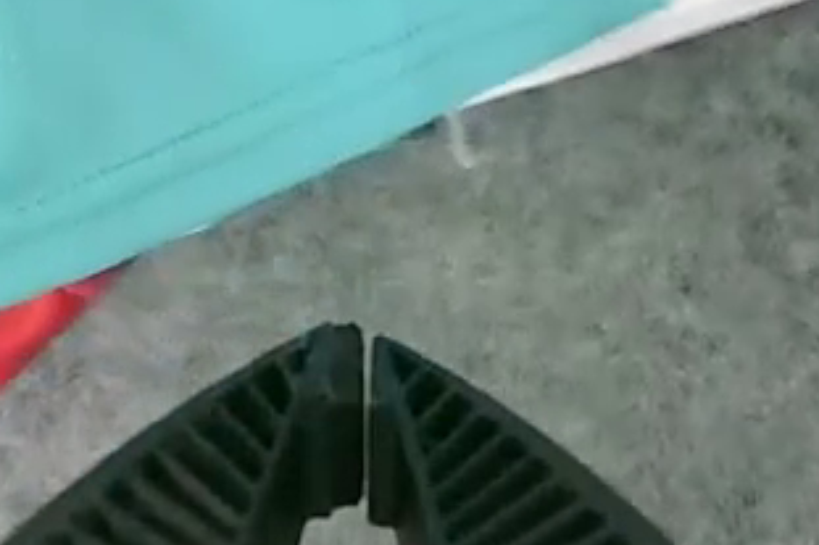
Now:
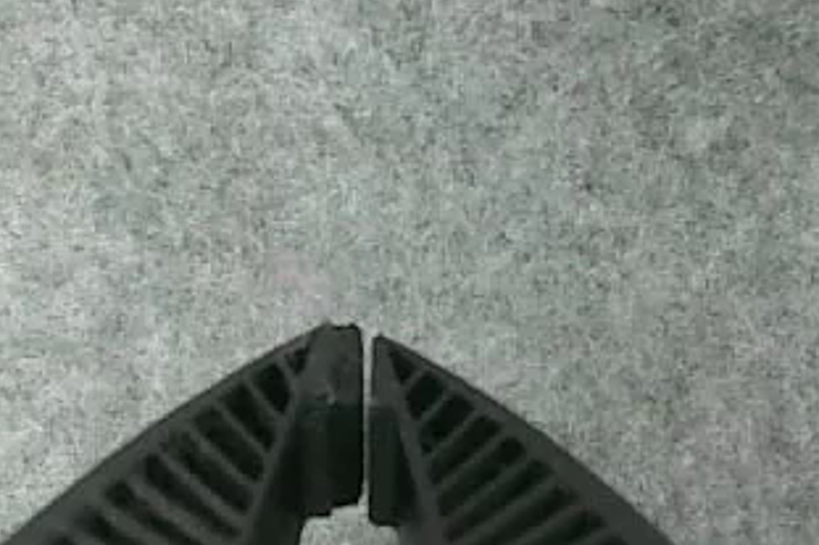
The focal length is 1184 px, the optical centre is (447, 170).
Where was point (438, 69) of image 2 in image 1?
[553, 154]
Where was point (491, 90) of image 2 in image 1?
[601, 182]
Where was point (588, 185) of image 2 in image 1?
[686, 287]
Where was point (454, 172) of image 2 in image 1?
[554, 257]
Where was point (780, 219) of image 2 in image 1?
out of view
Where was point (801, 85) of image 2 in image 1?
out of view
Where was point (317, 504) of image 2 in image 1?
on the gripper
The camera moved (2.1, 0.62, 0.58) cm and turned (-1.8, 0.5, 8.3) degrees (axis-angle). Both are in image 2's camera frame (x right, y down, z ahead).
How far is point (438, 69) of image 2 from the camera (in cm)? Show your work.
In image 1: (553, 154)
Lens distortion: small
With the camera's turn undone = (553, 154) rotated by (1.8, -0.5, -8.3) degrees = (537, 103)
Disparity in x = 537 - 438 = 99 px
Pixels from centre = 537 - 447 = 90 px
Depth = (focal length * move right - pixels from centre * move ahead) / disparity = (1184 * 2.1 - 90 * 0.58) / 99 = (2486.4 - 52.2) / 99 = 2434.2 / 99 = 24.6 cm
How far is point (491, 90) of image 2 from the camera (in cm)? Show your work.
In image 1: (601, 182)
Lens distortion: small
With the camera's turn undone = (601, 182) rotated by (1.8, -0.5, -8.3) degrees = (588, 123)
Disparity in x = 588 - 491 = 97 px
Pixels from centre = 588 - 447 = 141 px
Depth = (focal length * move right - pixels from centre * move ahead) / disparity = (1184 * 2.1 - 141 * 0.58) / 97 = (2486.4 - 81.78) / 97 = 2404.62 / 97 = 24.8 cm
